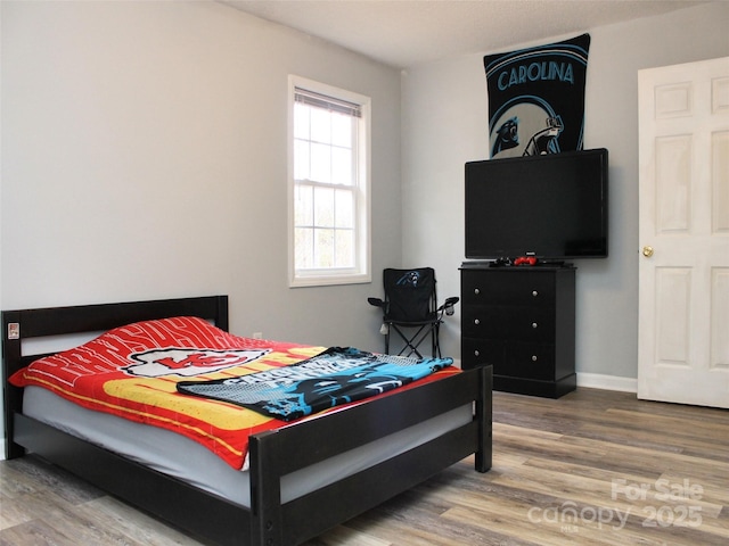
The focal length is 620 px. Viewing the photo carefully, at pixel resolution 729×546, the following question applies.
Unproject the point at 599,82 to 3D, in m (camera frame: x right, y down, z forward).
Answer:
(1.73, -1.41, 4.57)

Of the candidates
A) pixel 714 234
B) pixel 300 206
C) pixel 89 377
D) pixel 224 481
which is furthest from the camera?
pixel 300 206

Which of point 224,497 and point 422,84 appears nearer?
point 224,497

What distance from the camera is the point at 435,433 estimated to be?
8.64 ft

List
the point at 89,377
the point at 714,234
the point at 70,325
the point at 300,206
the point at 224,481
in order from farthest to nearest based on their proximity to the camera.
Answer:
the point at 300,206 → the point at 714,234 → the point at 70,325 → the point at 89,377 → the point at 224,481

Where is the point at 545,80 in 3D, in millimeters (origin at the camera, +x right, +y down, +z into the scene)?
(1390, -1487, 4773)

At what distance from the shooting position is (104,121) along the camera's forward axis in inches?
137

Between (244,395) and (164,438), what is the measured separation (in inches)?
12.4

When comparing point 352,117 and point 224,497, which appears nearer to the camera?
point 224,497

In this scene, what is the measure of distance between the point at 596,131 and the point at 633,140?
0.28 metres

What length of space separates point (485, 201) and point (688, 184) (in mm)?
1429

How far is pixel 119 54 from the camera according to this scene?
3535 millimetres

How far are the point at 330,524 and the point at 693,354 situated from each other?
297 centimetres

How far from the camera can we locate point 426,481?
9.13ft

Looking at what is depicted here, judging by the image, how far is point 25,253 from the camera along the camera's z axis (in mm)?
3150

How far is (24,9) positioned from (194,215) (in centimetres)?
141

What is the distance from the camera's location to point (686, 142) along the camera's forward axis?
401cm

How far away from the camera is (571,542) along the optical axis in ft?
7.13

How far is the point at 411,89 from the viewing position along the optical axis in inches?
219

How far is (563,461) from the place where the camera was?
9.86ft

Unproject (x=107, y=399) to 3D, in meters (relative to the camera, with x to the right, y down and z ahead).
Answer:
(-1.03, 0.51, 2.49)

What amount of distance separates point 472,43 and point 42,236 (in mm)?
3446
